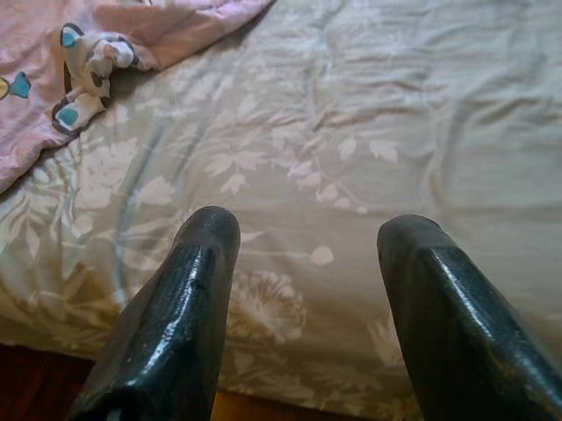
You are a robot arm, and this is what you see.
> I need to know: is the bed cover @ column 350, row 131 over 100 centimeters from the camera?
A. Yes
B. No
B
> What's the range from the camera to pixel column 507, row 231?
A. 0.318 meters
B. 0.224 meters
A
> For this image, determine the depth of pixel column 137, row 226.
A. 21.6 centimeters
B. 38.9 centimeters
B
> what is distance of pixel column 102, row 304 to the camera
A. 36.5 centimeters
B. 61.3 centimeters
A
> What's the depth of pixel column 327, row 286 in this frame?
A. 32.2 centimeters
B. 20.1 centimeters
A
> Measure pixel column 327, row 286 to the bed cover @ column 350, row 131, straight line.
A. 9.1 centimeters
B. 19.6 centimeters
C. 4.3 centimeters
B
